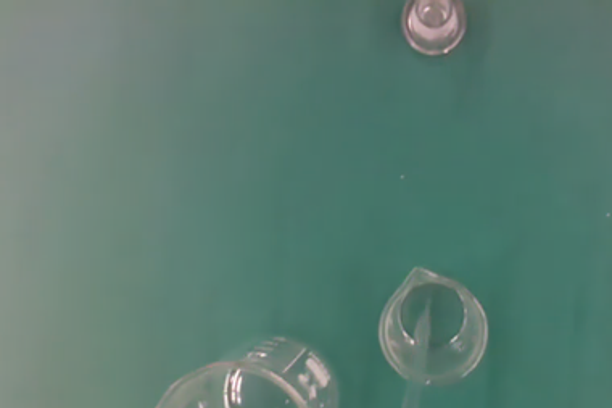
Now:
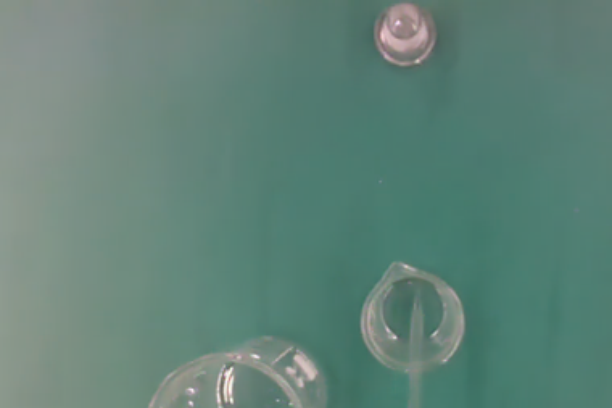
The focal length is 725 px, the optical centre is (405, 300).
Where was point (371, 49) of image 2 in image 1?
[397, 36]
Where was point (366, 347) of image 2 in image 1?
[383, 355]
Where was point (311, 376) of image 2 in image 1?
[324, 382]
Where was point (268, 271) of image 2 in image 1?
[281, 271]
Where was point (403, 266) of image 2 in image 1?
[424, 272]
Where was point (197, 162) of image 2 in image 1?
[208, 153]
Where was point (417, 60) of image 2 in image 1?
[446, 50]
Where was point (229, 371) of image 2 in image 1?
[236, 376]
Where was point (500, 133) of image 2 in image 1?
[531, 131]
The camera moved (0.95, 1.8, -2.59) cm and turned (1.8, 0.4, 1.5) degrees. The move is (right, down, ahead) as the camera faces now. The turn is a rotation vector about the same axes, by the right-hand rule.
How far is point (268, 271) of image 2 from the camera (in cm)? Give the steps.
Same point in image 1: (281, 271)
Lens distortion: small
With the camera's turn undone = (281, 271) rotated by (-1.8, -0.4, -1.5) degrees = (275, 297)
Shift in y = 297 − 271 = 26 px
Pixels from centre = 297 − 300 = -3 px
Depth = (focal length × move down − pixels from centre × move ahead) ÷ shift = (725 × 1.8 − (-3) × (-2.59)) ÷ 26 = (1305 − 7.77) ÷ 26 = 1297.23 ÷ 26 = 49.9 cm
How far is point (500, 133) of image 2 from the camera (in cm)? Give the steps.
Same point in image 1: (531, 131)
Lens distortion: small
With the camera's turn undone = (531, 131) rotated by (-1.8, -0.4, -1.5) degrees = (521, 152)
Shift in x = 521 − 500 = 21 px
Pixels from centre = 521 − 405 = 116 px
Depth = (focal length × move right − pixels from centre × move ahead) ÷ shift = (725 × 0.95 − 116 × (-2.59)) ÷ 21 = (688.75 − (-300.44)) ÷ 21 = 989.19 ÷ 21 = 47.1 cm
